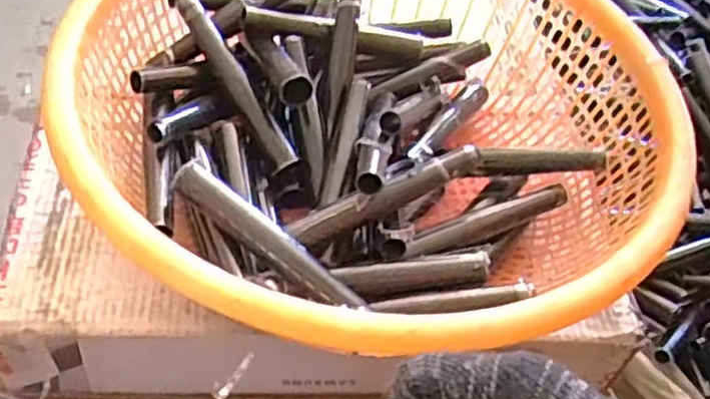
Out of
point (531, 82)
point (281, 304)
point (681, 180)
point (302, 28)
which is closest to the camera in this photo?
point (281, 304)

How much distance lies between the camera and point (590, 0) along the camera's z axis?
0.562 meters

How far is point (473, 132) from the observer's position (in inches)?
25.05

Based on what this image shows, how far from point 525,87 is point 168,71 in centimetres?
29.3

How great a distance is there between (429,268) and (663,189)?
148 millimetres

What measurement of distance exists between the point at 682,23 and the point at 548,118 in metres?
0.617

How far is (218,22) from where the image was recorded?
55.6cm

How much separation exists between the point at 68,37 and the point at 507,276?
33.9cm

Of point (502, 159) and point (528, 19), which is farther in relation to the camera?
point (528, 19)

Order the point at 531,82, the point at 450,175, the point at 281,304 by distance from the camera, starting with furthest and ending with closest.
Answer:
the point at 531,82 → the point at 450,175 → the point at 281,304

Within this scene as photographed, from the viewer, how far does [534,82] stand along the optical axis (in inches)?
24.21

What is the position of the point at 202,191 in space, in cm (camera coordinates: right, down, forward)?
(-9.4, -0.5, 45.2)

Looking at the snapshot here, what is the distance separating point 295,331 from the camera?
0.356 m

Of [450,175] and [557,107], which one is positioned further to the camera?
[557,107]

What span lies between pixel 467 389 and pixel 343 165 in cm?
28.5

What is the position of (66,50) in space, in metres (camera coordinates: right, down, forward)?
(-0.179, -0.092, 0.452)

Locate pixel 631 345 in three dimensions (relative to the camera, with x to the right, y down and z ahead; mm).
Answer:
(193, 101, 521)

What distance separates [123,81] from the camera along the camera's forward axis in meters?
0.527

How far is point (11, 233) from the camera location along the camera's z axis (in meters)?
0.510

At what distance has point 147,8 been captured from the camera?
54.7 centimetres

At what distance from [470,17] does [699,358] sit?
0.478 meters

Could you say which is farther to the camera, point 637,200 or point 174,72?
point 174,72

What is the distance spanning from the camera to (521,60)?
24.40 inches
